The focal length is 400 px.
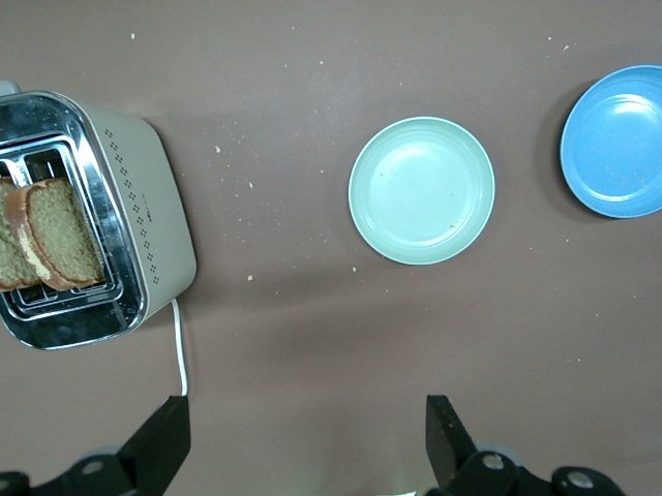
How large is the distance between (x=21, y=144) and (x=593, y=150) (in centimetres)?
66.6

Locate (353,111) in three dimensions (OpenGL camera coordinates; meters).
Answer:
(0.025, 0.190, -0.538)

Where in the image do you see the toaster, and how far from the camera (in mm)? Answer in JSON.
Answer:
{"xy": [156, 207], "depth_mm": 464}

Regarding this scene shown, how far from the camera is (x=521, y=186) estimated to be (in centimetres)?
55.7

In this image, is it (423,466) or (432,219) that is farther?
(423,466)

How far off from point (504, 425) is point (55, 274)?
638 mm

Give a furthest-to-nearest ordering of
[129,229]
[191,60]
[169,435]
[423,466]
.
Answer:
[423,466]
[191,60]
[129,229]
[169,435]

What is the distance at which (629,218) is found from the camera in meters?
0.565

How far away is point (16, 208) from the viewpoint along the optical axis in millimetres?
340

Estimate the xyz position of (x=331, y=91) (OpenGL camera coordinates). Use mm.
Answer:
(-4, 215, -533)

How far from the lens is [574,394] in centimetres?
61.9

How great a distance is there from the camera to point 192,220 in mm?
563

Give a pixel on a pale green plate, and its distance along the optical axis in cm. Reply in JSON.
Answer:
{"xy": [422, 189], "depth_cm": 55.1}

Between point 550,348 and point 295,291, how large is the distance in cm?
39.6

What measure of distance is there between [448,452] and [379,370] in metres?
0.507

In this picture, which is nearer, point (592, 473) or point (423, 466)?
point (592, 473)

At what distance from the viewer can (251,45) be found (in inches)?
20.52

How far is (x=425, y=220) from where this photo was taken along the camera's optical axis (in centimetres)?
55.9

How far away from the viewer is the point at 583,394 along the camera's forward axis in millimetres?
619
